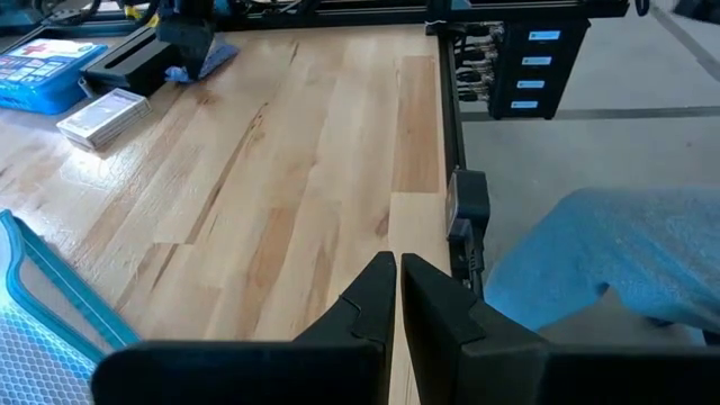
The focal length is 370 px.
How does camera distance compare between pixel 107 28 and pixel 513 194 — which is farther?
pixel 513 194

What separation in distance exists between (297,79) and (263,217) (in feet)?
0.84

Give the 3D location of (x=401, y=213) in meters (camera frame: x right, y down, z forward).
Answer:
(0.036, 0.008, 0.342)

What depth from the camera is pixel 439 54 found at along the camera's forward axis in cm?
53.6

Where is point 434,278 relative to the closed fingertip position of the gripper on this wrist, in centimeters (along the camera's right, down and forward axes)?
(0.7, -0.2, -2.4)

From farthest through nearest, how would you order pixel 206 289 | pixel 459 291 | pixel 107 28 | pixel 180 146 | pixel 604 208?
pixel 107 28
pixel 604 208
pixel 180 146
pixel 206 289
pixel 459 291

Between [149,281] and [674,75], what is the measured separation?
239.1cm

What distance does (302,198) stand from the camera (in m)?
0.37

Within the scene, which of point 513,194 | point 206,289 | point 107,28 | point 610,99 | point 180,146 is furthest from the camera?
point 610,99

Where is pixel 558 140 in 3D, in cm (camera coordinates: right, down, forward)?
(84.2, -27.9, 155.3)

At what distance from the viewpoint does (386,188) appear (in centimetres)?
36.5

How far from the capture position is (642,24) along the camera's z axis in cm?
218.8

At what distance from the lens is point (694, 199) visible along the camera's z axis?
493 millimetres

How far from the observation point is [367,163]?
39.2cm

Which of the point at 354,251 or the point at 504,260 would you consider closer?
the point at 354,251

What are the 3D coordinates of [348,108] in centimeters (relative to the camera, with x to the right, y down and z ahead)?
(-1.8, -12.3, 46.3)

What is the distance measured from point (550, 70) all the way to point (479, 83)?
121 mm

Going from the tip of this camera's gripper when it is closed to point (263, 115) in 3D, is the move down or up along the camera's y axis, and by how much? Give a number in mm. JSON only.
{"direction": "up", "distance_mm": 135}

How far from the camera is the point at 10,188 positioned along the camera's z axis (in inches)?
16.26

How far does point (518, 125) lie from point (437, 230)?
1507 millimetres

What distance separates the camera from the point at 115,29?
66.7 centimetres

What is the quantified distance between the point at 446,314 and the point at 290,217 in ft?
0.97

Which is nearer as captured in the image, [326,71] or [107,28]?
[326,71]

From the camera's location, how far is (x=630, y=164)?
1.42m

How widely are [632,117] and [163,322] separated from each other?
1.96 meters

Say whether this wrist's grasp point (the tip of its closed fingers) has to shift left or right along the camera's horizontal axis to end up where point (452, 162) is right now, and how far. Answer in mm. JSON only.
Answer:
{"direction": "right", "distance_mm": 85}

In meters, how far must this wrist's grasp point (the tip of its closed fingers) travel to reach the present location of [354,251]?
0.21
